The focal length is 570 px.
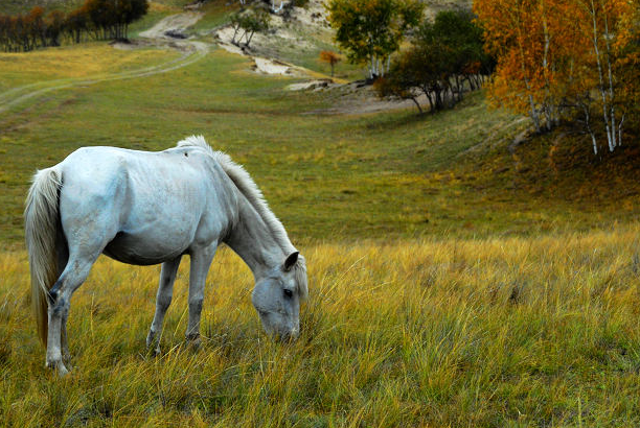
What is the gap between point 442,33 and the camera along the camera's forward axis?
163ft

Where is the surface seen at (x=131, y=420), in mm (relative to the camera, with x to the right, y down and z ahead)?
(-1291, 1411, 3935)

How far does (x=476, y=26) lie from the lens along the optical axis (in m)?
49.4

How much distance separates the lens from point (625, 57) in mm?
23250

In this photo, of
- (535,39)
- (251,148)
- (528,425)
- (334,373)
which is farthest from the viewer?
(251,148)

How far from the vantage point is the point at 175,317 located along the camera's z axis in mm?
7004

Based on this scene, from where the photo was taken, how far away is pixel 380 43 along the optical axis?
61.5m

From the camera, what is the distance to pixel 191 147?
258 inches

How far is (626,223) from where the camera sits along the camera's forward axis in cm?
1851

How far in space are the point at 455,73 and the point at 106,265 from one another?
4182 centimetres

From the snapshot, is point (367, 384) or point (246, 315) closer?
point (367, 384)

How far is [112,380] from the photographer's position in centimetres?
460

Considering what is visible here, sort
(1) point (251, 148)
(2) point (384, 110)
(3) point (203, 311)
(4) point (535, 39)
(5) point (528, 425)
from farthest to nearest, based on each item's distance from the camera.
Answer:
(2) point (384, 110)
(1) point (251, 148)
(4) point (535, 39)
(3) point (203, 311)
(5) point (528, 425)

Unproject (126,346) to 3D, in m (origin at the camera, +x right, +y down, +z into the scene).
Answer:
(-1.99, 1.36, 5.89)

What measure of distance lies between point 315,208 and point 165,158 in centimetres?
1913

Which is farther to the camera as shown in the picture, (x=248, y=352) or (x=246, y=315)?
(x=246, y=315)

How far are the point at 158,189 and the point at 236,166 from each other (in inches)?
51.3

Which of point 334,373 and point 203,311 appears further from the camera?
point 203,311

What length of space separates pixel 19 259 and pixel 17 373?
9.54m

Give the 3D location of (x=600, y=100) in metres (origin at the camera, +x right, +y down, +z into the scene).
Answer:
(13.17, -5.33, 26.49)

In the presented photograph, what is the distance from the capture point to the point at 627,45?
23732mm

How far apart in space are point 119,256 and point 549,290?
17.9 ft

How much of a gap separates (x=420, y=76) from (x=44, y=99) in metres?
32.5
